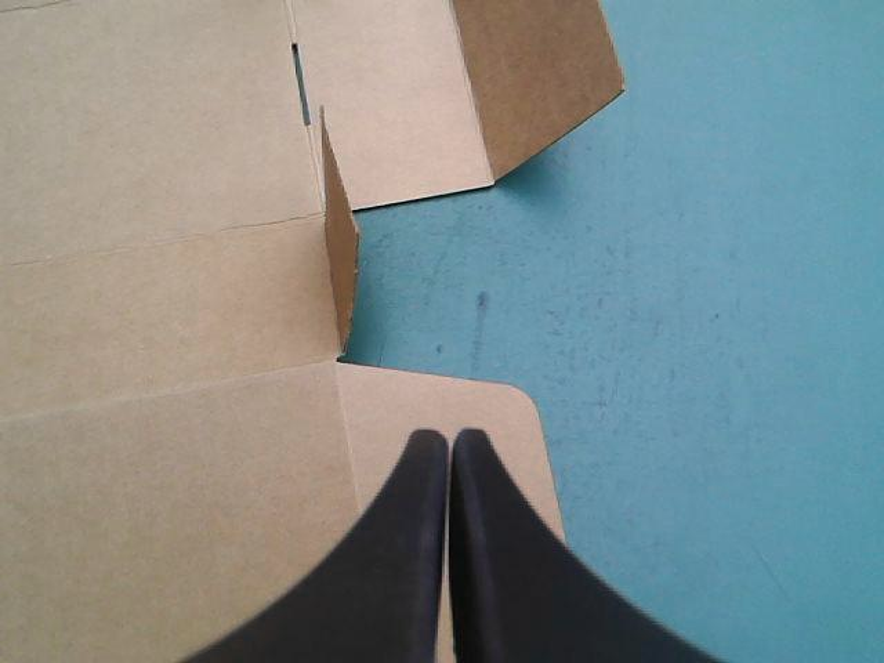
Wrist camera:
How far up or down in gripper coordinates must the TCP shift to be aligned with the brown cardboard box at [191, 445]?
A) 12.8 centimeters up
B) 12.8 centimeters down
B) 12.8 centimeters down
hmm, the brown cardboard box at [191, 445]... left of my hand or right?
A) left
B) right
A) left
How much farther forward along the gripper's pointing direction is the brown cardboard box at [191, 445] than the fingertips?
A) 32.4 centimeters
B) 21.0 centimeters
B) 21.0 centimeters
